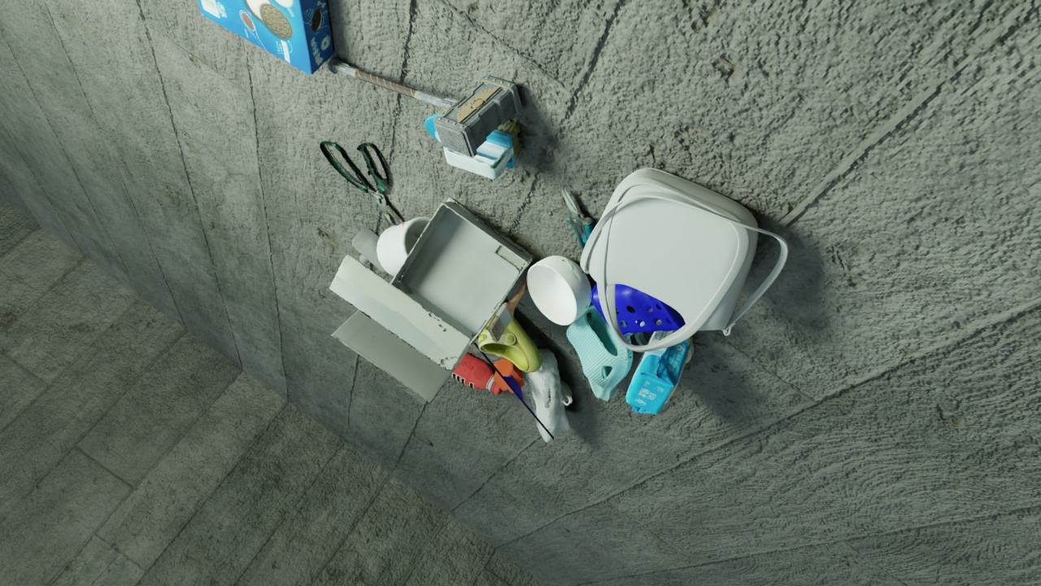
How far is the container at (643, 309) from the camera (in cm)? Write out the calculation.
Edge pixels: (593, 286), (683, 325)
Physical span across the view ~ 13.0 cm
Apparent span = sqrt((683 - 593)**2 + (325 - 286)**2) = 98 px
Focal length ~ 750 px
Depth = focal length * physical span / apparent span = 750 * 13.0 / 98 = 99.5 cm
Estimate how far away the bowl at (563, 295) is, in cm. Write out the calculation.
Edge pixels: (537, 261), (579, 318)
Physical span across the view ~ 10.5 cm
Apparent span = sqrt((579 - 537)**2 + (318 - 261)**2) = 71 px
Depth = focal length * physical span / apparent span = 750 * 10.5 / 71 = 110.9 cm
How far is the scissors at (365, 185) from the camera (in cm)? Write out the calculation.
Edge pixels: (325, 140), (404, 221)
Physical span across the view ~ 19.1 cm
Apparent span = sqrt((404 - 325)**2 + (221 - 140)**2) = 113 px
Depth = focal length * physical span / apparent span = 750 * 19.1 / 113 = 126.8 cm
